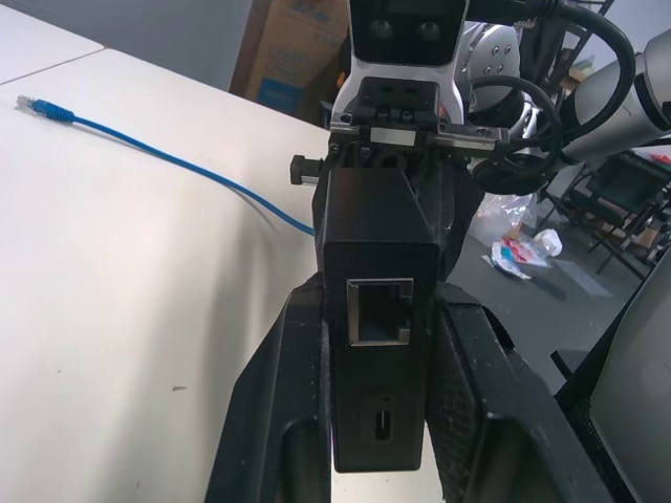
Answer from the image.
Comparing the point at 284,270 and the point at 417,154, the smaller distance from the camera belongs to the point at 417,154.
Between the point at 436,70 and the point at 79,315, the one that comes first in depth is the point at 436,70.
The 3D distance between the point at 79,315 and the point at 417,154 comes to 18.0 cm.
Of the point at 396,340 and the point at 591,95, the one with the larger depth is the point at 591,95.
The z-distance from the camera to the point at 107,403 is 17.7 cm.
